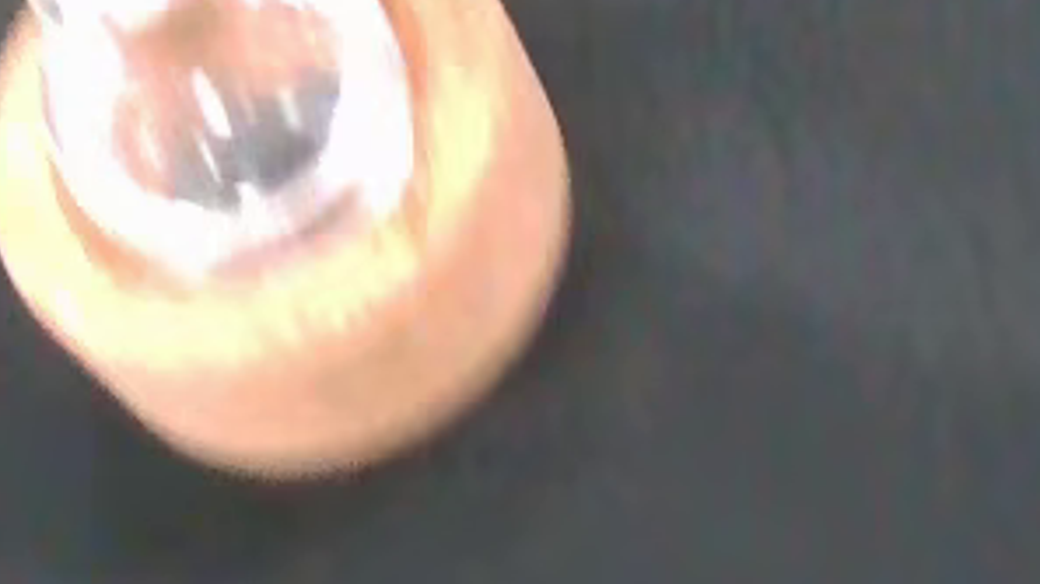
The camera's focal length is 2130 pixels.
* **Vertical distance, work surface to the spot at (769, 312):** 0.0 cm.
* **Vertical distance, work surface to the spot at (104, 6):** 6.3 cm.
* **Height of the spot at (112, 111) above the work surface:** 4.5 cm.
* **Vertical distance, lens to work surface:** 27.1 cm.
